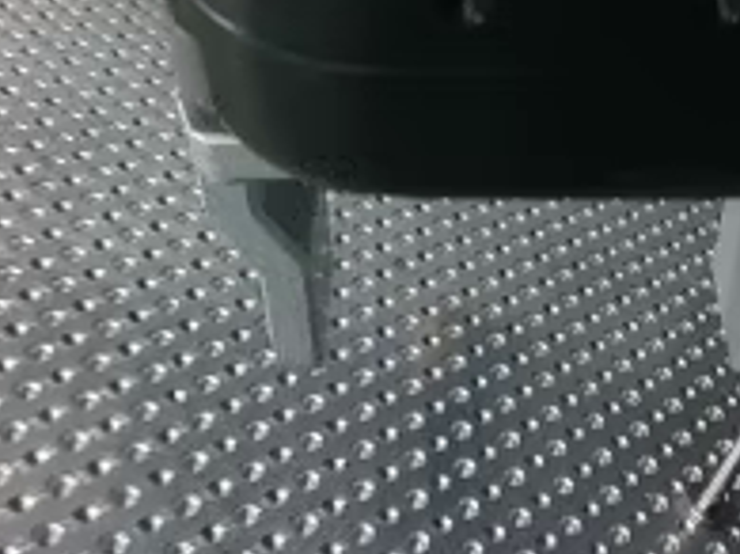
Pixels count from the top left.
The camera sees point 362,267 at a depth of 51.8 cm.
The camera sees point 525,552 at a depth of 41.1 cm.
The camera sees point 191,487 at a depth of 39.5 cm.
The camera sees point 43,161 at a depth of 52.0 cm.
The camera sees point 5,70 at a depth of 56.7 cm.
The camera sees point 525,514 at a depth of 42.7 cm.
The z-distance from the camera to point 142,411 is 42.0 cm.
